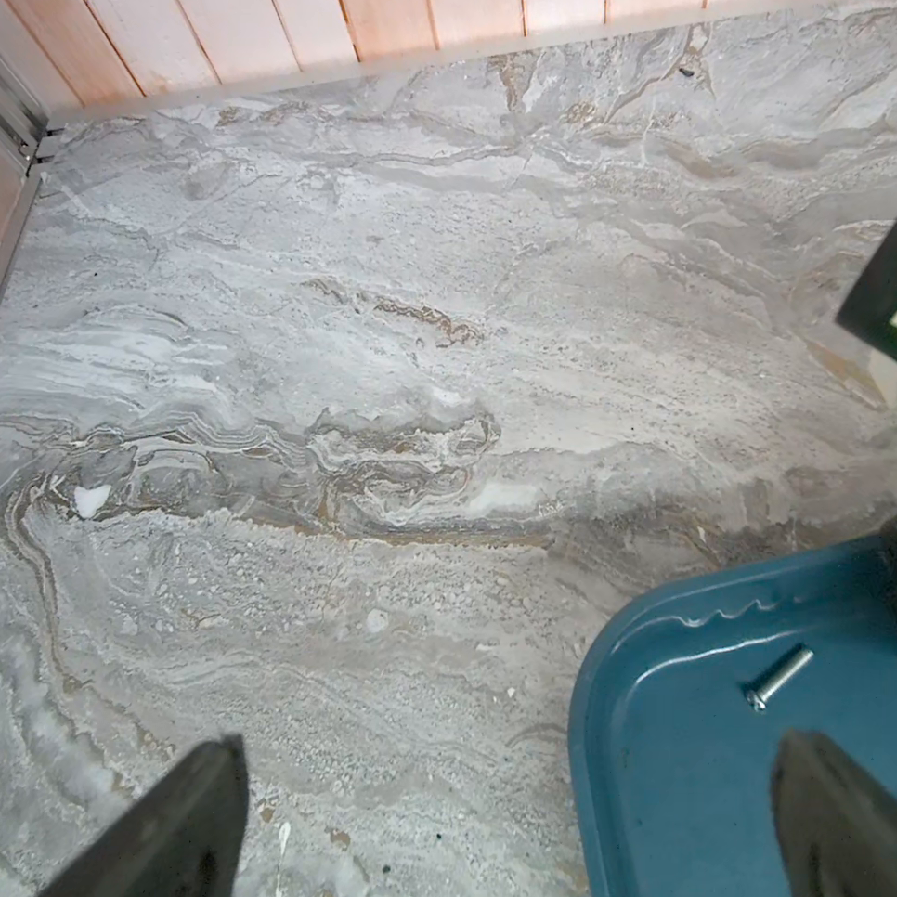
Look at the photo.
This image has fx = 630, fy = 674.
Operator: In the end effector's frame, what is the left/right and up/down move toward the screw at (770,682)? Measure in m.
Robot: right 0.11, then down 0.12
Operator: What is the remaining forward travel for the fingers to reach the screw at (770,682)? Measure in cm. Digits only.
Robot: 12
